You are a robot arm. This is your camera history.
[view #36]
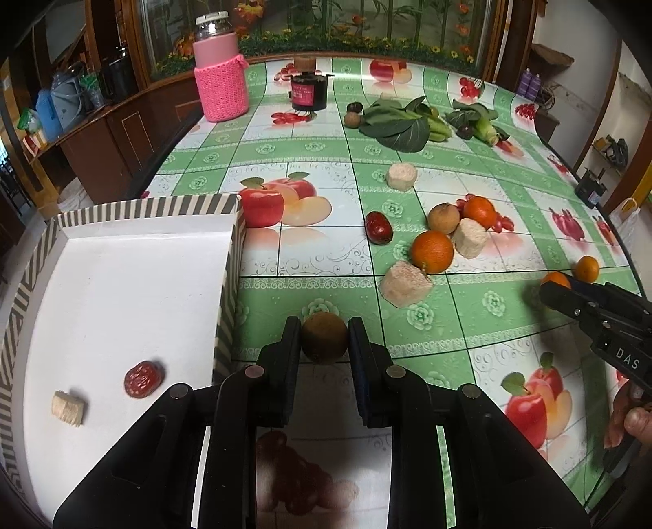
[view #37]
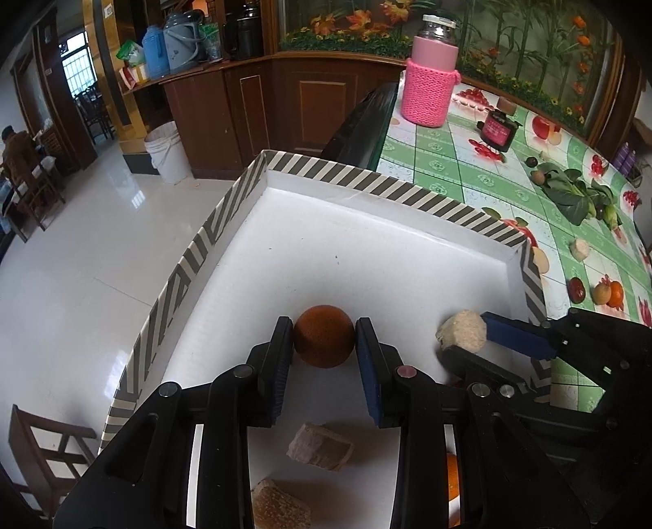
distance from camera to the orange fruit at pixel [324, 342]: 10.8 centimetres
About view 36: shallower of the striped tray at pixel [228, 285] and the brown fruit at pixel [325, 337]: The brown fruit
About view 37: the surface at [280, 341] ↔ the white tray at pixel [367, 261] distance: 9.2 centimetres
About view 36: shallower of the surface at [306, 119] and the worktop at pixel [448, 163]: The worktop at pixel [448, 163]
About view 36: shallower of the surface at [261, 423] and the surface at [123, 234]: The surface at [261, 423]
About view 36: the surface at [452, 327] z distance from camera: 15.3 centimetres
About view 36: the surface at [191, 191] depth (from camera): 23.1 centimetres
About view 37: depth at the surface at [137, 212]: 130.9 centimetres
